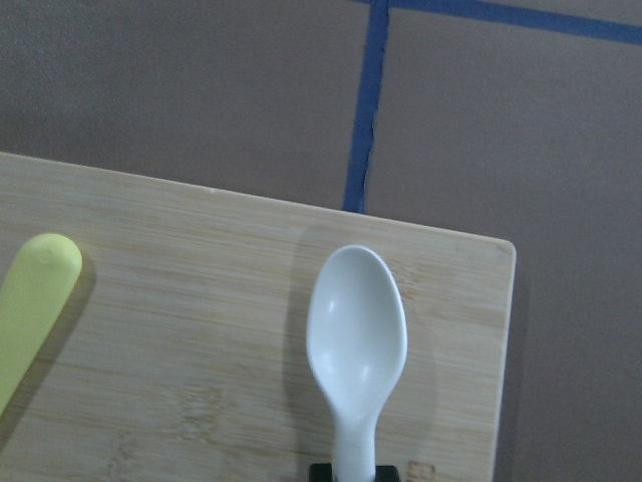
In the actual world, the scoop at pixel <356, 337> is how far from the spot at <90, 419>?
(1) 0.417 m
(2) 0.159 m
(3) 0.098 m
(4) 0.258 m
3

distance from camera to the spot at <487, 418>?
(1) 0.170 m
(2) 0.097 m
1

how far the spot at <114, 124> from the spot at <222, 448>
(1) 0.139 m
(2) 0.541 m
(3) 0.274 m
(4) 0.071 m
1

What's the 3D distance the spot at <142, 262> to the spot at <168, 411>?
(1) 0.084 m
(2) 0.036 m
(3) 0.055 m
3

